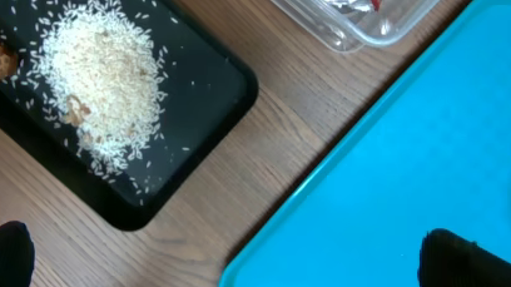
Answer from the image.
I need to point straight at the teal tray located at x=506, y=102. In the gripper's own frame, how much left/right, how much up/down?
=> 10.1 in to the right, 3.6 in down
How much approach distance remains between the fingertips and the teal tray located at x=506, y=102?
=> 10.4 in
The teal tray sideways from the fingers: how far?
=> 10.1 in to the right
